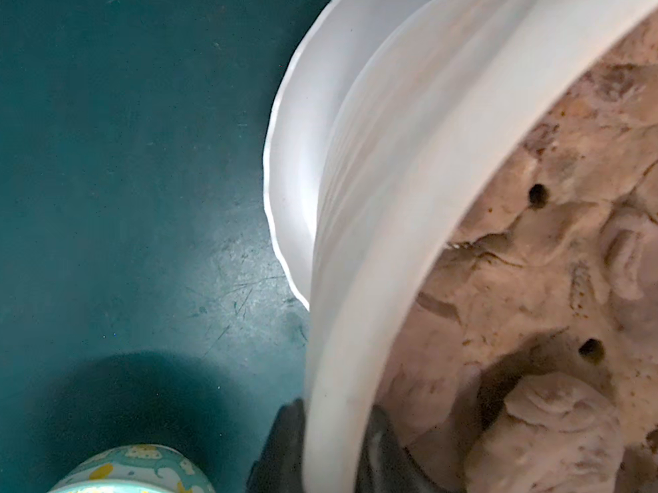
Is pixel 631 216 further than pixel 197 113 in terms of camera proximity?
No

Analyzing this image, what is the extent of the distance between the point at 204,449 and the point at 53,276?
13.9cm

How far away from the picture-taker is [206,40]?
0.201m

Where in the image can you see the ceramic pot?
(395, 178)

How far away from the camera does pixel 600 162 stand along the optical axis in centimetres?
11.3

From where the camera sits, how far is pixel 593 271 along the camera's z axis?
12.6 centimetres

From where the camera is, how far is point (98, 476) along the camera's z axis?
0.822 feet

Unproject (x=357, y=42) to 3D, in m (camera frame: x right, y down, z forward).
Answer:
(0.014, -0.090, 0.198)

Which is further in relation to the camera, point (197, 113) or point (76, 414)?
point (76, 414)

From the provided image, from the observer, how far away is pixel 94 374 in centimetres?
28.0

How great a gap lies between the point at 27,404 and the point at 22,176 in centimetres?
13.8

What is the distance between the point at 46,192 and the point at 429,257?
23.6 cm

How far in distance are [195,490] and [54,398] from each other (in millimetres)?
102

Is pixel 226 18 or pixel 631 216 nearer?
pixel 631 216

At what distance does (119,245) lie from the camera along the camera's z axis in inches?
9.65

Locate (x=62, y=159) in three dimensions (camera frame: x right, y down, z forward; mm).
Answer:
(-134, -42, 225)

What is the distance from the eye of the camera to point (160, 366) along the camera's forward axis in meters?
0.279

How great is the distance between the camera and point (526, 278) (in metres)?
0.126
